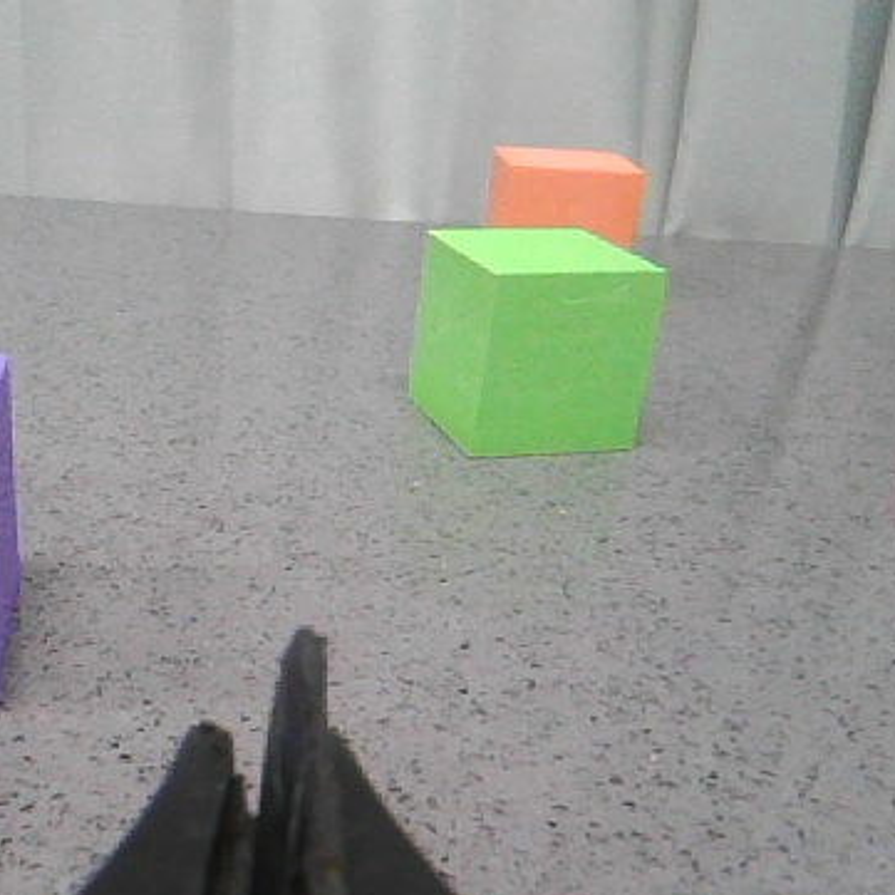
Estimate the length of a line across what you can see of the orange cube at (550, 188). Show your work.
Actual size ≈ 7.1 cm
Edge pixels: (489, 178), (639, 203)
Size in pixels = √((639 − 489)² + (203 − 178)²) = 152 px
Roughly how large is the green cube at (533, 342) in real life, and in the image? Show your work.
Actual size ≈ 8.2 cm
Edge pixels: (415, 342), (653, 342)
Size in pixels = 653 − 415 = 238 px
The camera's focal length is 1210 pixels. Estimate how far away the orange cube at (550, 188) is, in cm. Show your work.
Depth = focal length × actual size / size in pixels = 1210 × 7.1 / 152 = 56.5 cm
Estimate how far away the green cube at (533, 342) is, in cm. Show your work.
Depth = focal length × actual size / size in pixels = 1210 × 8.2 / 238 = 41.7 cm
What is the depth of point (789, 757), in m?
0.261
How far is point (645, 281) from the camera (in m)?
0.389
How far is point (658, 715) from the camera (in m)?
0.272
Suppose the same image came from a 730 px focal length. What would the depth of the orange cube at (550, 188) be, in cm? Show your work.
Depth = focal length × actual size / size in pixels = 730 × 7.1 / 152 = 34.1 cm
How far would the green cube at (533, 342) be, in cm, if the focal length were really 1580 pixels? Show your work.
Depth = focal length × actual size / size in pixels = 1580 × 8.2 / 238 = 54.4 cm
